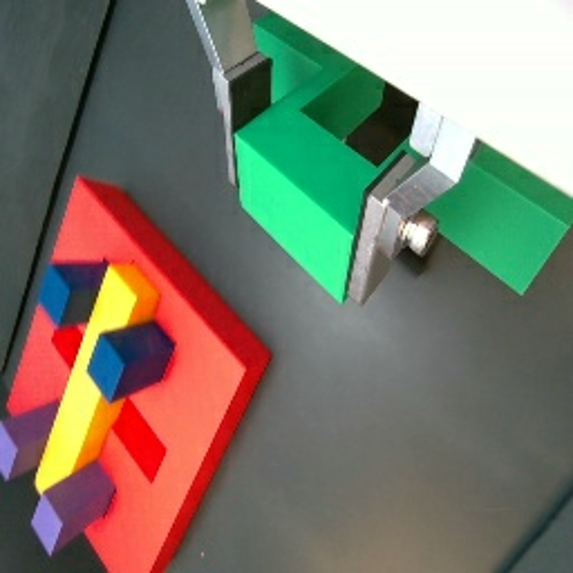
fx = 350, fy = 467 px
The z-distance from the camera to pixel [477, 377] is 0.264 meters.
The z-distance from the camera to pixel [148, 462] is 0.340 meters.
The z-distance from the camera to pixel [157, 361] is 0.292 meters.
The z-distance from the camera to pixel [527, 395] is 0.252 meters.
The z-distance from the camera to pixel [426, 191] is 0.100 meters.
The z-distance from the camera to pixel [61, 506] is 0.301 meters.
